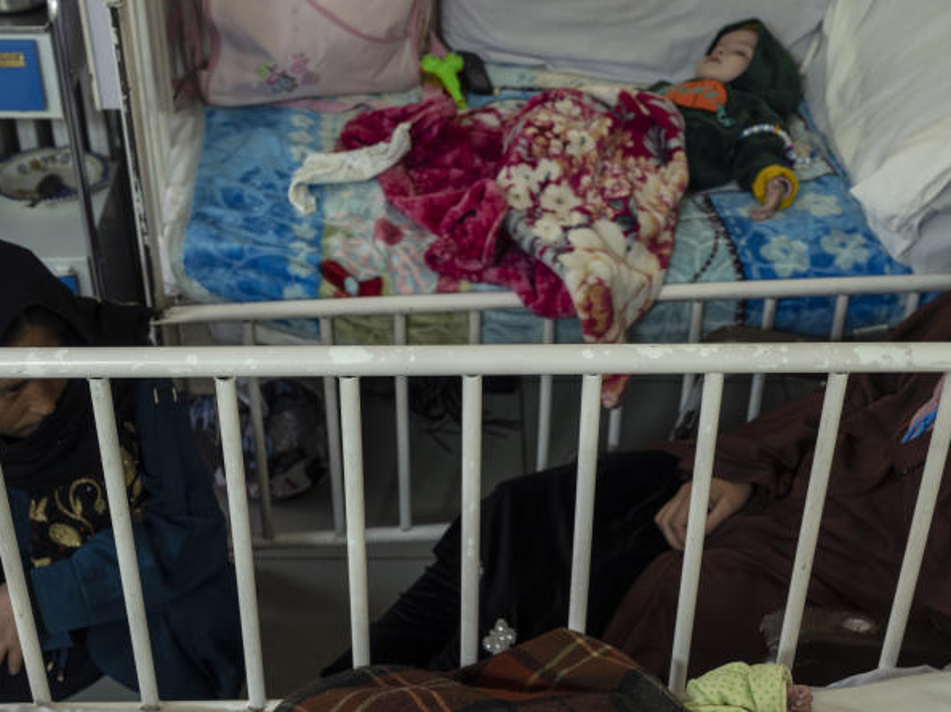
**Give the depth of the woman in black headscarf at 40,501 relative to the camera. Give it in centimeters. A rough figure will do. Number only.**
252

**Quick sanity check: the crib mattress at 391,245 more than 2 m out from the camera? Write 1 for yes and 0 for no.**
1

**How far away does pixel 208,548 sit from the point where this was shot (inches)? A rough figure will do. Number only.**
103

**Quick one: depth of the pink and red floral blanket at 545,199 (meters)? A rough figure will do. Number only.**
3.02

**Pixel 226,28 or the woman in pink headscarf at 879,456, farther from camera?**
pixel 226,28

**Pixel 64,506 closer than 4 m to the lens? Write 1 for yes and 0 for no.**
1

